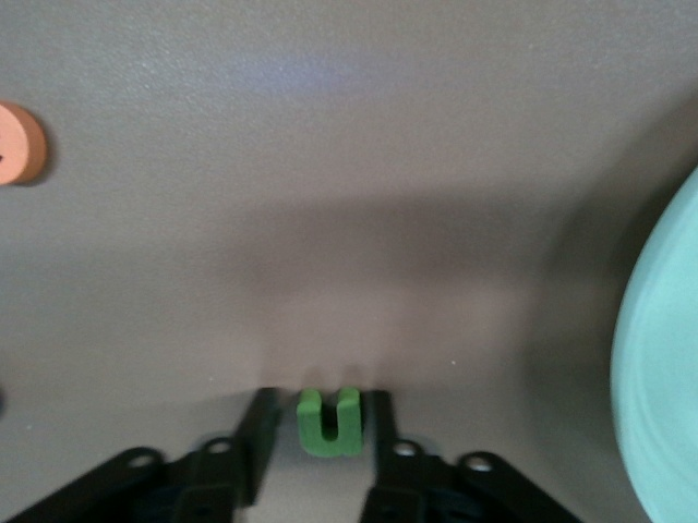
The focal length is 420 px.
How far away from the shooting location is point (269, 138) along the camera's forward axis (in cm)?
13.2

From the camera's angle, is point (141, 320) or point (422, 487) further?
point (141, 320)

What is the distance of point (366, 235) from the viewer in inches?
5.49

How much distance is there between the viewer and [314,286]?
144 mm

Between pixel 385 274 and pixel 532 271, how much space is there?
4.9cm

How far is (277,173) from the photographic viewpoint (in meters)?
0.135

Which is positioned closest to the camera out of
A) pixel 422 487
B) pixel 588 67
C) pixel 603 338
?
pixel 422 487

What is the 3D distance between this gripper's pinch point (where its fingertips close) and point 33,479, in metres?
0.118

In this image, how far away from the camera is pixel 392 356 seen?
15.0 centimetres

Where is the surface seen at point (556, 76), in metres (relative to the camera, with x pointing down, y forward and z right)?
(-0.056, 0.126, 0.062)

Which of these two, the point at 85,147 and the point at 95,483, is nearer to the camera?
the point at 95,483

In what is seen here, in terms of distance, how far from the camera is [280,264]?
0.142 meters

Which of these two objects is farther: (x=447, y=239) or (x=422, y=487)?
(x=447, y=239)

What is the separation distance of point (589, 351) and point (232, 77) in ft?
0.491

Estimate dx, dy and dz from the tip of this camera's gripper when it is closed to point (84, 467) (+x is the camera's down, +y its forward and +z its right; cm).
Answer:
(2.1, 0.1, -9.4)

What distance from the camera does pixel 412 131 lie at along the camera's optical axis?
13.1cm

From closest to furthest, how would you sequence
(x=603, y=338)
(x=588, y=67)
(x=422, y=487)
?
(x=422, y=487), (x=588, y=67), (x=603, y=338)

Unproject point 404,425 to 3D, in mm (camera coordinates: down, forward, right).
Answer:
(61, 157, 20)

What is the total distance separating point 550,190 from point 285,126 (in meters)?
0.086

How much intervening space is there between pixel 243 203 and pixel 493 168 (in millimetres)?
81

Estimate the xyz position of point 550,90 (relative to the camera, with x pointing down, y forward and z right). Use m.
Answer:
(-0.052, 0.127, 0.060)

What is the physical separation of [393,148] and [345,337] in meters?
0.066

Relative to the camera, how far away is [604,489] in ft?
0.528

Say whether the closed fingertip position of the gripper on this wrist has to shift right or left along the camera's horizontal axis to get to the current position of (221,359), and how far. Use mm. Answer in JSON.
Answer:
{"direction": "left", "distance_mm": 36}

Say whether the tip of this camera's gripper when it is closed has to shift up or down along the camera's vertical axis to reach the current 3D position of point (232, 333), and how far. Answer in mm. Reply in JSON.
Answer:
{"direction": "up", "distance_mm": 35}

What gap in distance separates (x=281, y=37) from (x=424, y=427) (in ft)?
0.463

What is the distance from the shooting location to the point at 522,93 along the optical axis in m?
0.127
